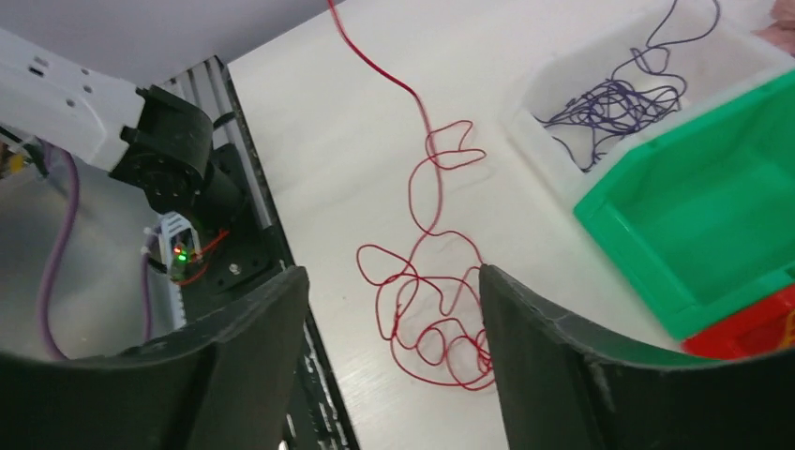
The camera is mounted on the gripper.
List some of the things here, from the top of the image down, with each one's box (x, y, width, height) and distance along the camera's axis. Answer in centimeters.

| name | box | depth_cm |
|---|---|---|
| red string | [327, 0, 167, 391] | 33.8 |
| white plastic bin | [506, 0, 289, 209] | 32.7 |
| dark purple string | [536, 0, 185, 172] | 39.1 |
| green plastic bin | [574, 71, 221, 268] | 32.9 |
| red plastic bin | [682, 285, 113, 74] | 24.3 |

